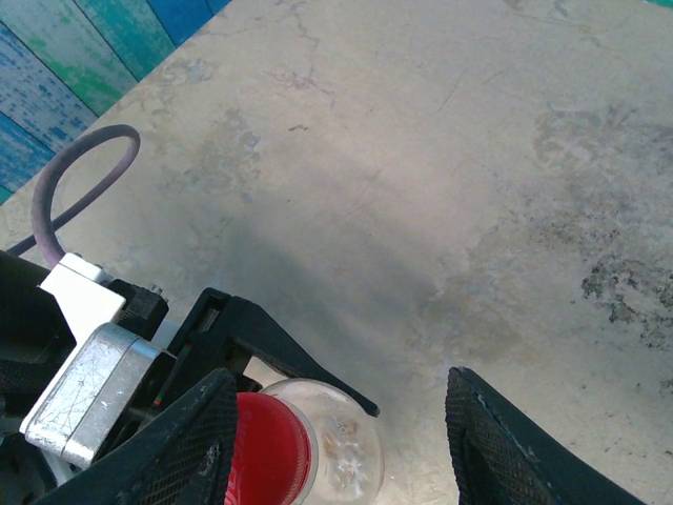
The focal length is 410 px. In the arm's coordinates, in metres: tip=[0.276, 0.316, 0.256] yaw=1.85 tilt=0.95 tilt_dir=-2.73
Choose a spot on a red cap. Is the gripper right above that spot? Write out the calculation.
Red cap: pixel (263, 423)
Going straight down, the gripper lands at: (406, 431)
Gap right in the picture ≈ -0.021 m
Gap up in the picture ≈ -0.007 m
Picture right, in the arm's axes = (cos(yaw), sin(yaw)) = (cos(1.85), sin(1.85)) = (-0.276, 0.961)
Picture up, in the arm's axes = (-sin(yaw), cos(yaw)) = (-0.961, -0.276)
Move = gap right × picture right + gap up × picture up = -0.021 × (-0.276, 0.961) + (-0.007) × (-0.961, -0.276) = (0.013, -0.018) m
Target = tip + move = (0.276, 0.316) + (0.013, -0.018) = (0.289, 0.298) m
Length of the move = √(0.013² + (-0.018)²) = 0.022 m
Lined up (within 0.02 m)? 0.022 ≥ 0.02, so no
